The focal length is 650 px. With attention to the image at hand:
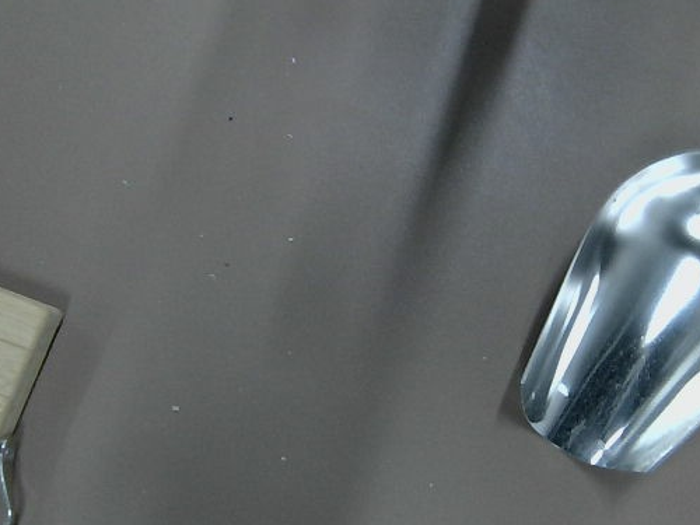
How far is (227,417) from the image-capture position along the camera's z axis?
11.92 inches

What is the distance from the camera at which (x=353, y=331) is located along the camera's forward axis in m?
0.309

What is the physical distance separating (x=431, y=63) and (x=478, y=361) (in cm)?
15.1

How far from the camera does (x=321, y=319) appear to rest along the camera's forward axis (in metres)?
0.310

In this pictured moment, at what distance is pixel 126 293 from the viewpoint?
0.313 m

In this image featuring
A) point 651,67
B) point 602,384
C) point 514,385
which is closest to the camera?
point 602,384

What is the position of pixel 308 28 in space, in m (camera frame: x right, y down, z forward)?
(-0.021, -0.118, 0.334)

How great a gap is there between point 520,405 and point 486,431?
0.80 inches

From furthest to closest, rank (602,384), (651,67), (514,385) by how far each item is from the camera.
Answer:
(651,67) > (514,385) > (602,384)

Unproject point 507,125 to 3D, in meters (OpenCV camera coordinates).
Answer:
(0.079, -0.069, 0.324)

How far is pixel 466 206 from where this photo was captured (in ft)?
1.042

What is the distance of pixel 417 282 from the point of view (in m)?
0.312

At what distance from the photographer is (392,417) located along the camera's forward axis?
0.989ft

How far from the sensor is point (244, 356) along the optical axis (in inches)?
12.11

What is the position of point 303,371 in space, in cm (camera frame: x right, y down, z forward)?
(-2.2, 5.2, 30.6)

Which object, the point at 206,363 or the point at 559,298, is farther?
the point at 206,363

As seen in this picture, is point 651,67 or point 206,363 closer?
point 206,363

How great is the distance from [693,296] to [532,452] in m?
0.101

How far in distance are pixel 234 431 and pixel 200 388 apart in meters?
0.026

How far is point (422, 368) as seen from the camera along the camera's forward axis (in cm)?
30.5

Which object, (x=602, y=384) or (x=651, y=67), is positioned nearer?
(x=602, y=384)

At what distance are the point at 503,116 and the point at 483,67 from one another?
1.08 inches

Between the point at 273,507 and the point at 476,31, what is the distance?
0.254m
